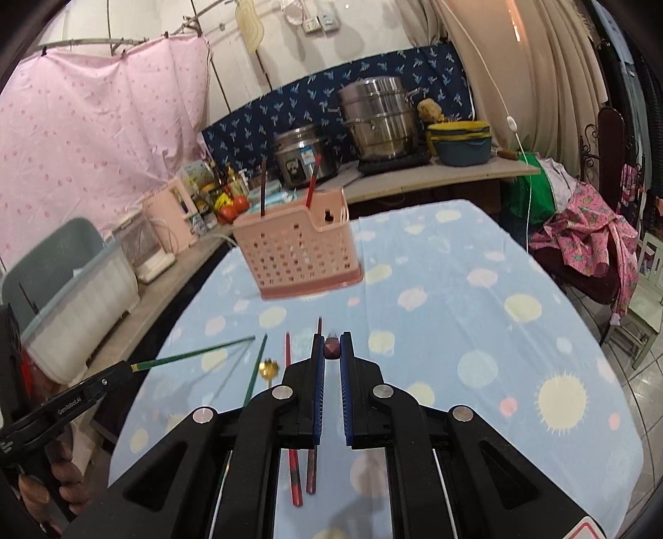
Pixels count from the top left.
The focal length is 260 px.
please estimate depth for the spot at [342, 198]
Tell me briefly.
15.7 inches or so.
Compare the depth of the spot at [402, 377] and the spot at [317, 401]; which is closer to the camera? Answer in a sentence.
The nearer one is the spot at [317, 401].
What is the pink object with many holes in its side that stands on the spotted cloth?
It is a plastic basket.
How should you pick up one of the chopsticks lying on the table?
Close your jaws gently around its middle so that it stays balanced and doesn't roll away.
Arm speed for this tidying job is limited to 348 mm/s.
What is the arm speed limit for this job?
The arm speed limit is 348 mm/s.
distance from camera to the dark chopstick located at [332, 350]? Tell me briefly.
4.5 inches or so.
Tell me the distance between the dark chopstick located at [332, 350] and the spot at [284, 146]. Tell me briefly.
Just about 41.6 inches.
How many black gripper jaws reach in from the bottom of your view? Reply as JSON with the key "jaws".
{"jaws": 2}
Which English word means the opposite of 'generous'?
'Stingy' is an opposite of 'generous'.
